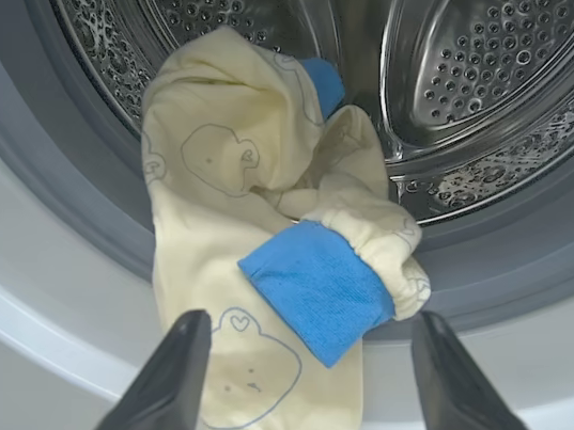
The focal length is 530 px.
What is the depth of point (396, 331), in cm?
25.2
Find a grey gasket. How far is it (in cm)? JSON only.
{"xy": [53, 188], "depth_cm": 22.3}
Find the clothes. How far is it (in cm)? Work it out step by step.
Position in the image: (258, 231)
Edges: (153, 279), (420, 235)
Size in pixels = sqrt((420 - 153)^2 + (279 - 235)^2) = 271 px
True size: about 11.9 cm
Depth = focal length * true size / size in pixels = 530 * 11.9 / 271 = 23.3 cm
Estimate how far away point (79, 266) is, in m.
0.249
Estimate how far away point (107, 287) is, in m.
0.256
